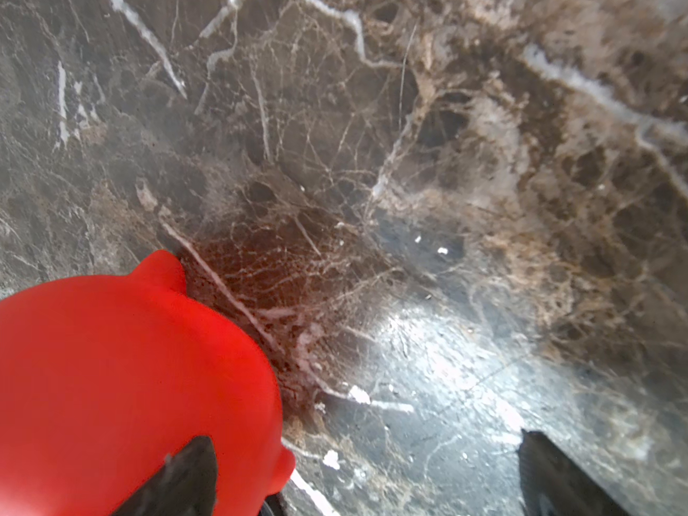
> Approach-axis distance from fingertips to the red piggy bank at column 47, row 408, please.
7 mm.
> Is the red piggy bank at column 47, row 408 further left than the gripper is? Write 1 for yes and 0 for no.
1
